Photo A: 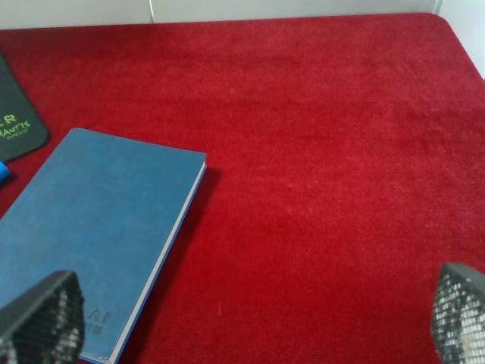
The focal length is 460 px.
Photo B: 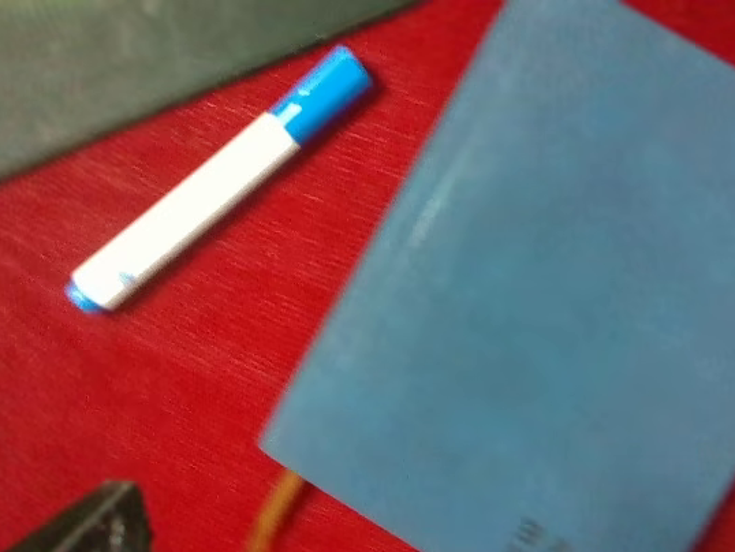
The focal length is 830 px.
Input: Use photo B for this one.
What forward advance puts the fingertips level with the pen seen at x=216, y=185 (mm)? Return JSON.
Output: {"estimate_mm": 216}
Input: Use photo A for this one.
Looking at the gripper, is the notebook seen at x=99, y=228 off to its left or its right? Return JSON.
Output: {"estimate": "left"}
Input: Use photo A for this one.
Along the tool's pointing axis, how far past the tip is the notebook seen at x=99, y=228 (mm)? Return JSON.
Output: {"estimate_mm": 269}
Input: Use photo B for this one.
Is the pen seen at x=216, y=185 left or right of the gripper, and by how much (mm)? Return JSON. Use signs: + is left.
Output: {"left_mm": 79}
